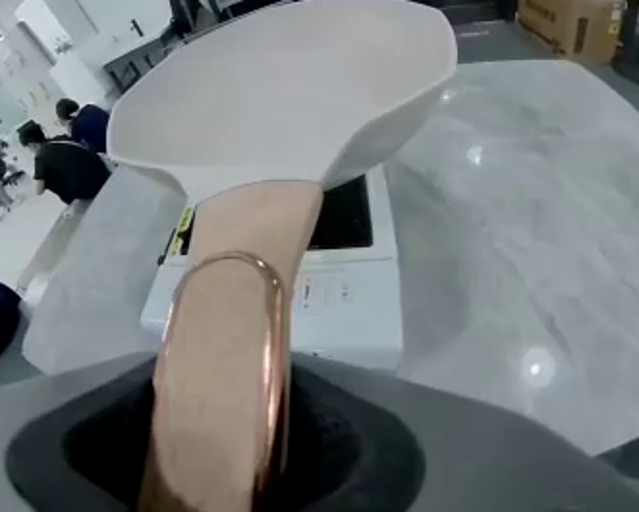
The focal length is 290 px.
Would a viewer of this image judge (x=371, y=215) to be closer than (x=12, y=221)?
Yes

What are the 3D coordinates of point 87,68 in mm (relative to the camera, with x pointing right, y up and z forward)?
(-1893, 1616, 1648)

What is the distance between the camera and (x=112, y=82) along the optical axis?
1917 mm

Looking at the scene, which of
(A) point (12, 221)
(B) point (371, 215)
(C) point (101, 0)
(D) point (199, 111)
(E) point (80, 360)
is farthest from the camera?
(A) point (12, 221)

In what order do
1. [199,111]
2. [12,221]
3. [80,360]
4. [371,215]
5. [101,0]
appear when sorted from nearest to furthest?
[199,111]
[371,215]
[80,360]
[101,0]
[12,221]

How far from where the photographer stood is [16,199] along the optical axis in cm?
276.7

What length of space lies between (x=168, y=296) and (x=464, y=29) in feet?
9.732

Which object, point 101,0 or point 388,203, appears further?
point 101,0

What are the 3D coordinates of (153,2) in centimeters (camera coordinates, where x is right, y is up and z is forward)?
(-122.3, 211.0, 160.6)

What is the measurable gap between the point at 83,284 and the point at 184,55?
442mm

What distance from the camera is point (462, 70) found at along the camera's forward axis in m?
0.547

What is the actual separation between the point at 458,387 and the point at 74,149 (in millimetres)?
2523

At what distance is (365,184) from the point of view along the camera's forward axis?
324 millimetres

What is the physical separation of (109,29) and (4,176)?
352.2 cm

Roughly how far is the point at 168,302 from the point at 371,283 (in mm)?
202

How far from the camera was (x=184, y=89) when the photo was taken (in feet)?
0.753

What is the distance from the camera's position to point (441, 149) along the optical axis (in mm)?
445

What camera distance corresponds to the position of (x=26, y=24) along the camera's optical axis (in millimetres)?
1232

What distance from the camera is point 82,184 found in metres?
1.723

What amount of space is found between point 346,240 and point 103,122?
263.7 centimetres

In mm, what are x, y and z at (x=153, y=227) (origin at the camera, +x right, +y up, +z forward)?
(-297, 47, 471)

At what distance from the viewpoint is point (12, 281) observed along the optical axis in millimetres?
1767
